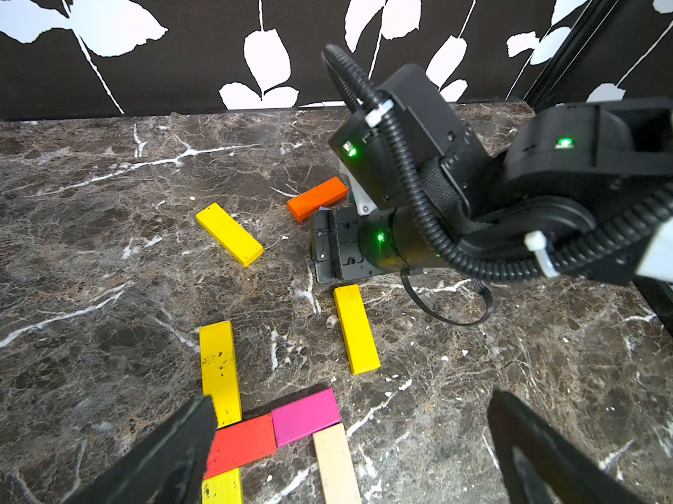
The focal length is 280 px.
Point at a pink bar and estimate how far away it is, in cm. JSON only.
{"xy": [305, 413], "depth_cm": 26.5}
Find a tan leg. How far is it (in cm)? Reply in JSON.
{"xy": [335, 462], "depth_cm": 25.0}
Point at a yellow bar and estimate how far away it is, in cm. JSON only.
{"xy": [219, 371], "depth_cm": 27.0}
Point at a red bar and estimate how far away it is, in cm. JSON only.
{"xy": [242, 443], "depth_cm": 24.5}
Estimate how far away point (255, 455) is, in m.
0.242
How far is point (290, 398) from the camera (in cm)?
28.2
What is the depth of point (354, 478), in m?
0.247
